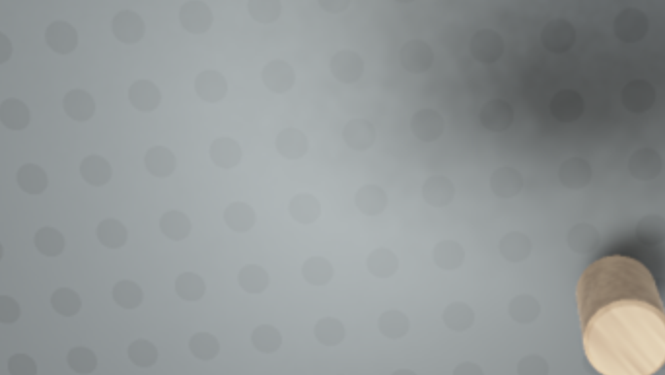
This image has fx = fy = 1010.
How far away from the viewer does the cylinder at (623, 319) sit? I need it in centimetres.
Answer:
24.2 cm or so.
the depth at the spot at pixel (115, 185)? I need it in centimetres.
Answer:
About 29.0 cm from the camera.
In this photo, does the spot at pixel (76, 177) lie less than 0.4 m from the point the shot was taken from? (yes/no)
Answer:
Yes.
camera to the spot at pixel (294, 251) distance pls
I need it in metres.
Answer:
It's about 0.287 m away.
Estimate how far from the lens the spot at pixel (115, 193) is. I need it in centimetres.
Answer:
I'd estimate 29.1 cm.
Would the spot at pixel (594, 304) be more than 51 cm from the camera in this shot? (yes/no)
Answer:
No.
